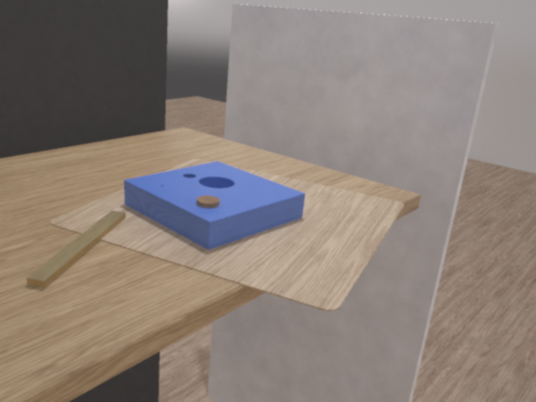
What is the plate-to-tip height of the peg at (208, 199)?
around 7 millimetres
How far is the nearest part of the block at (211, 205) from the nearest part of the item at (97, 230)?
around 27 millimetres
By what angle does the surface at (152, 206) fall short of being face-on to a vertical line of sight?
around 90°
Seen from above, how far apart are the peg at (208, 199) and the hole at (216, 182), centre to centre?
around 94 millimetres
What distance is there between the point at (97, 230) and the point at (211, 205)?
around 151 millimetres
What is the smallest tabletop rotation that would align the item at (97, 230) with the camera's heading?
around 8°
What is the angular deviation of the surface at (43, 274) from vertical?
around 90°
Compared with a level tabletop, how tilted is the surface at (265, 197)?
around 0°
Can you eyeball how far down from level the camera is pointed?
around 20°
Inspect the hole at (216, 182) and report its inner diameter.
around 55 millimetres
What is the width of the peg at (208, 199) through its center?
around 31 millimetres
